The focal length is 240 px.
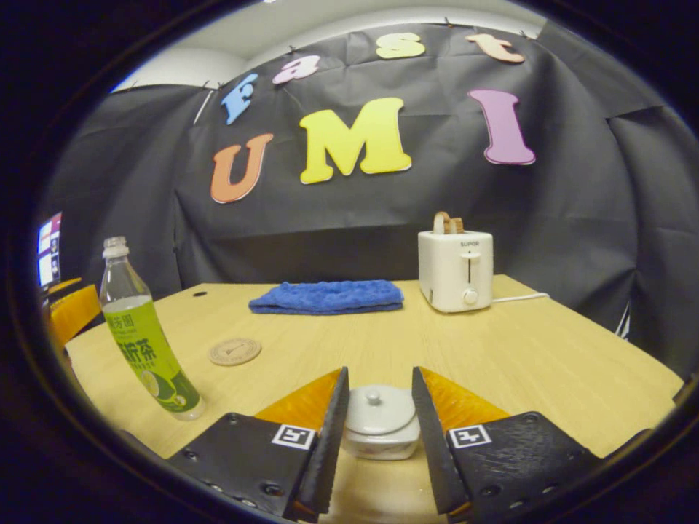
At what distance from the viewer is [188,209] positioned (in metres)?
0.854

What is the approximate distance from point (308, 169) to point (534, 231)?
2.388 feet

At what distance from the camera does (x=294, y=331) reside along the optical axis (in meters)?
0.403

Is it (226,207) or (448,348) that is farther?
(226,207)

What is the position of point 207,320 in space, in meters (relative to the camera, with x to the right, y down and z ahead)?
(-0.337, 0.148, 0.457)

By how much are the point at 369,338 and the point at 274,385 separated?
0.175 metres

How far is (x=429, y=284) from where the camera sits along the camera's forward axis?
0.463 m

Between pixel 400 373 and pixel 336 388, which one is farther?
pixel 400 373

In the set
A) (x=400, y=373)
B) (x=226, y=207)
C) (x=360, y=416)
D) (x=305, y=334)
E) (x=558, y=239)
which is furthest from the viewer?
(x=226, y=207)

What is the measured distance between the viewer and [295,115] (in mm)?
703

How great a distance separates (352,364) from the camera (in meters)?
0.285

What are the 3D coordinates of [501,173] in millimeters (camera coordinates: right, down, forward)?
(413, -289, 510)

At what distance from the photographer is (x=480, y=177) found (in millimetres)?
537

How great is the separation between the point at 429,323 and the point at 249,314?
39.5 centimetres

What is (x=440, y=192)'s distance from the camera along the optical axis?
0.587 metres

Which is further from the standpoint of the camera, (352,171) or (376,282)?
(352,171)

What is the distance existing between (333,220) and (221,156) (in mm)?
672

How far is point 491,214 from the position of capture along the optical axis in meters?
0.560

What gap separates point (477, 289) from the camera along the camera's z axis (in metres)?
0.391

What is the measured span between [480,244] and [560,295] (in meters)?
0.435

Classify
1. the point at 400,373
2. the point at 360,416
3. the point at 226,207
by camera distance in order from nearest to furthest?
the point at 360,416, the point at 400,373, the point at 226,207

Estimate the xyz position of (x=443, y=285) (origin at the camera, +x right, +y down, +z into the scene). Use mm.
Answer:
(176, 51, 412)

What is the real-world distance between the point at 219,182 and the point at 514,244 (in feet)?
3.637
